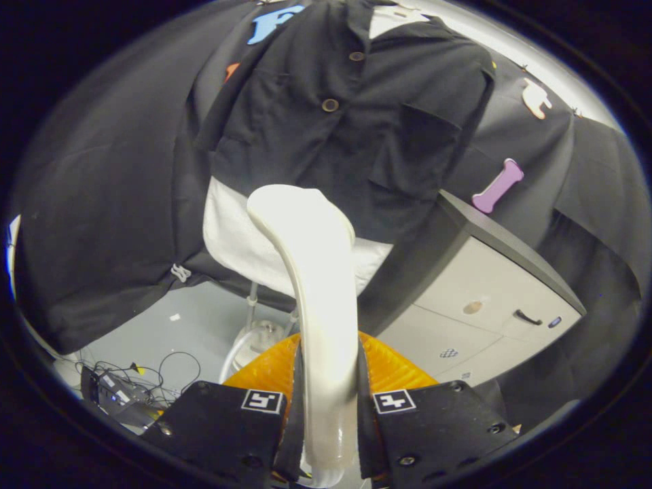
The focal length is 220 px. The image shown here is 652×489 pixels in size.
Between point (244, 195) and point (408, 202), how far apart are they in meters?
0.245

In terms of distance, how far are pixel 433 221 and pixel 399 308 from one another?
0.536 feet

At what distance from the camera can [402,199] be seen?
0.297 meters

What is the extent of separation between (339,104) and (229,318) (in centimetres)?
130.9

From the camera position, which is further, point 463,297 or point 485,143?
point 485,143

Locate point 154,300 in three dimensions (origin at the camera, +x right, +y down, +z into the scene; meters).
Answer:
(-1.052, 0.374, 1.017)

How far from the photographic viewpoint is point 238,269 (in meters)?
0.391

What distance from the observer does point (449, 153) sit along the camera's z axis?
0.262 meters

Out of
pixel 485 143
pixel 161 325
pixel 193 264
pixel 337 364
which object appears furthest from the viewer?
pixel 193 264

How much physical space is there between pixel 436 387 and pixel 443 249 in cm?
23.8

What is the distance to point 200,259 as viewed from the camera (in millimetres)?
1200

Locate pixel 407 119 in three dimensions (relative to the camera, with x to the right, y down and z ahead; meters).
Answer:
(0.108, -0.195, 0.241)

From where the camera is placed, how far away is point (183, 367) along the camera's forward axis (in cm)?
76.6

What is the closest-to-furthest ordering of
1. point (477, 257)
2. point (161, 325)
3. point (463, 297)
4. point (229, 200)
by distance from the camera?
point (477, 257) → point (463, 297) → point (229, 200) → point (161, 325)

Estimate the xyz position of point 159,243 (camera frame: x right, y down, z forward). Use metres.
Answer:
(-0.912, -0.018, 0.974)

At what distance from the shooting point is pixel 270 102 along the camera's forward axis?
254 millimetres

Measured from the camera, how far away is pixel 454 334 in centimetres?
30.7

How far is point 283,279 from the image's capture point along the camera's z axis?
15.05 inches

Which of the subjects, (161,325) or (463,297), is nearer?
(463,297)

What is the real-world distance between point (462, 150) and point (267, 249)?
1.240 ft

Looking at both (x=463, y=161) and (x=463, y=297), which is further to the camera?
(x=463, y=161)

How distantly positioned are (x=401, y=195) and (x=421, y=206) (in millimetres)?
39

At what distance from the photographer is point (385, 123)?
0.252 m
